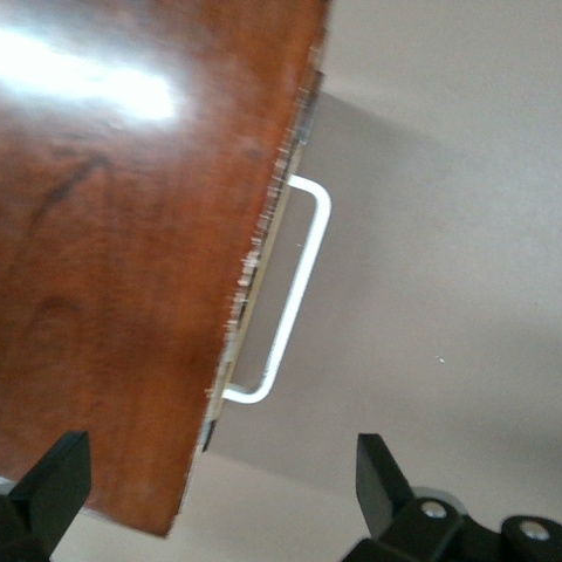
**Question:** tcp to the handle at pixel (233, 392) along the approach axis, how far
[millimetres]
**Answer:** 168

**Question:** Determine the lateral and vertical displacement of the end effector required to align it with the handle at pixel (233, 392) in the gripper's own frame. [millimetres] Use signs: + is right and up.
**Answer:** (-4, -31)

